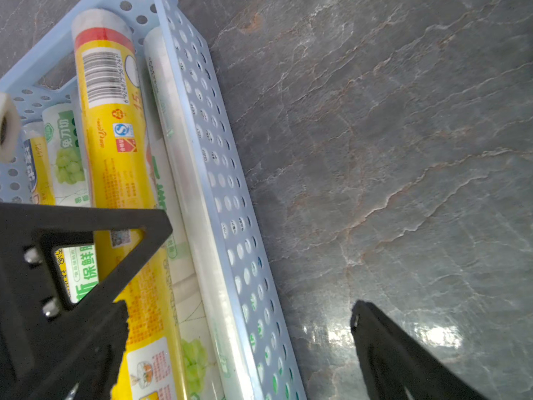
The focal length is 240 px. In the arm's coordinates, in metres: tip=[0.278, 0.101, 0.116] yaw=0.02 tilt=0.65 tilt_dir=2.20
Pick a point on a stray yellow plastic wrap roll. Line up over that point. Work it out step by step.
Stray yellow plastic wrap roll: at (150, 377)
Spot straight below the gripper: (291, 258)
Error right in the image ≈ -0.055 m
Error up in the image ≈ -0.043 m
Image right, in the arm's axes = (cos(yaw), sin(yaw)) = (cos(0.02), sin(0.02)) = (1.000, 0.020)
Image up, in the arm's axes = (-sin(yaw), cos(yaw)) = (-0.020, 1.000)
Move = error right × image right + error up × image up = -0.055 × (1.000, 0.020) + (-0.043) × (-0.020, 1.000) = (-0.054, -0.044) m
Target = tip + move = (0.278, 0.101) + (-0.054, -0.044) = (0.224, 0.057) m
Distance to move = √((-0.054)² + (-0.044)²) = 0.070 m
Lined up before moving (within 0.02 m)? 0.070 ≥ 0.02, so no
